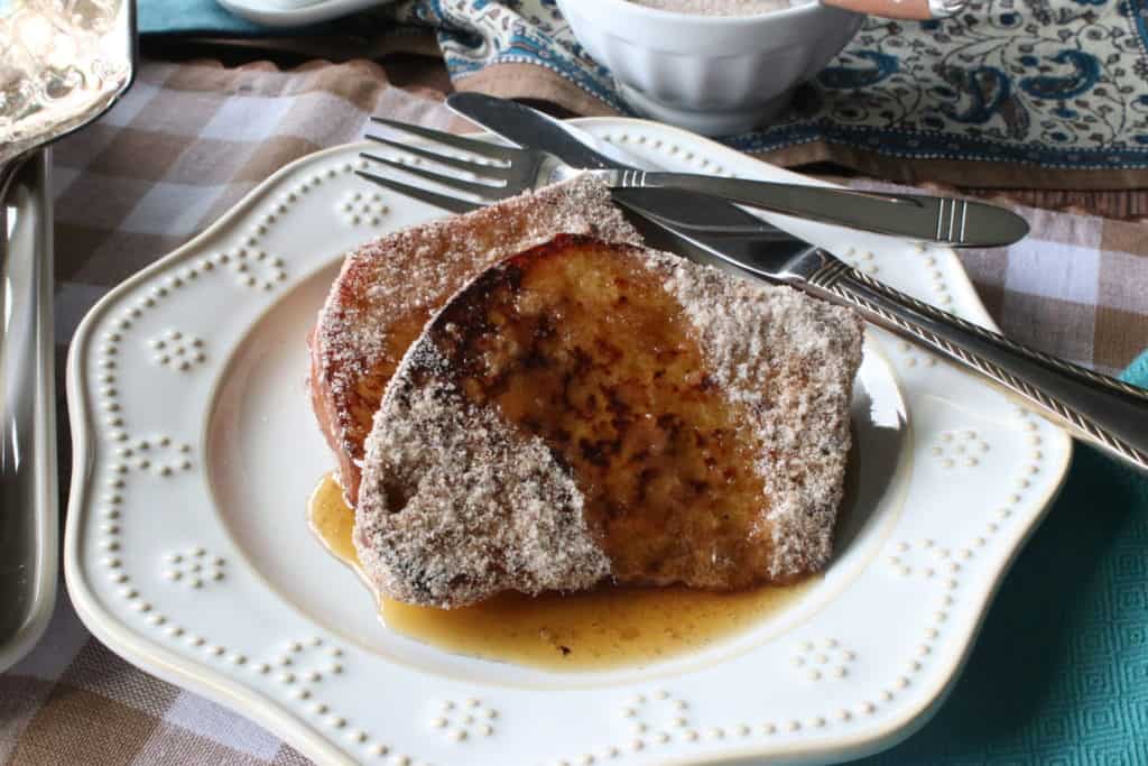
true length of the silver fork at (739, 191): 18.8 cm
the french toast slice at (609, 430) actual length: 11.8 cm
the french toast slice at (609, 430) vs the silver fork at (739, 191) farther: the silver fork
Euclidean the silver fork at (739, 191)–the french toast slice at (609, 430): 11.2 cm
